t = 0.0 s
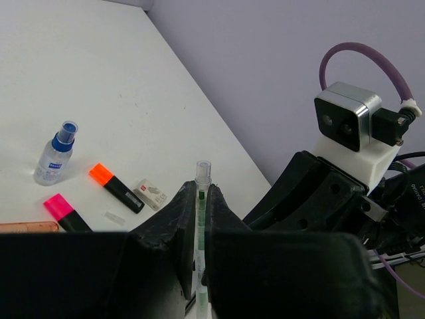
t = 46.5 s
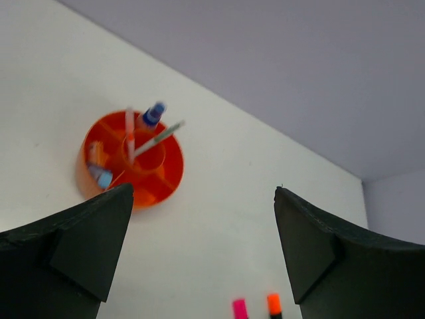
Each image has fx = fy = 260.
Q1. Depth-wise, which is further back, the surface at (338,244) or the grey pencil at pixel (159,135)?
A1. grey pencil at pixel (159,135)

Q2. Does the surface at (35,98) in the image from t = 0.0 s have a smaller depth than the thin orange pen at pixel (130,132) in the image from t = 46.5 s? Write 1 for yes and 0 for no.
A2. 0

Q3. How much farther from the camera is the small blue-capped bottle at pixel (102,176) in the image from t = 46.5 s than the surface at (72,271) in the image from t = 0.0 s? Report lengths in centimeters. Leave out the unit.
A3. 31.0

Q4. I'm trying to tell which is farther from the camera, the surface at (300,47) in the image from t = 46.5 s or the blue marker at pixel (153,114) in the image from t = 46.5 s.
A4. surface at (300,47) in the image from t = 46.5 s

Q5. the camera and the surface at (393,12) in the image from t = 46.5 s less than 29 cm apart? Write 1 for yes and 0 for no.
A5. 0

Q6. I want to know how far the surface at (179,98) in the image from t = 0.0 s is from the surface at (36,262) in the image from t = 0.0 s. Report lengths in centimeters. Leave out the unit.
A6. 68.6

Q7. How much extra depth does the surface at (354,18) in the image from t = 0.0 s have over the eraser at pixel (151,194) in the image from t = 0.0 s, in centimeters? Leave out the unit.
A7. 11.0

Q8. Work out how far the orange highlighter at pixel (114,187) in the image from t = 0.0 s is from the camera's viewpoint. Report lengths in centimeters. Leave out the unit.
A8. 42.8

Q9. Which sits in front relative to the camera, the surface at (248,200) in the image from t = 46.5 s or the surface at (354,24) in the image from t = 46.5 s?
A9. surface at (354,24) in the image from t = 46.5 s

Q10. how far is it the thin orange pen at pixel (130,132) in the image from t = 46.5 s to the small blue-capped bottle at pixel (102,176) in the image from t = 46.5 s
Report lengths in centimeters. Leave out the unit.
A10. 6.9

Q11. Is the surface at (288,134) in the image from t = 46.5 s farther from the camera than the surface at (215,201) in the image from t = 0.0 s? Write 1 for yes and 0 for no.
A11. 1

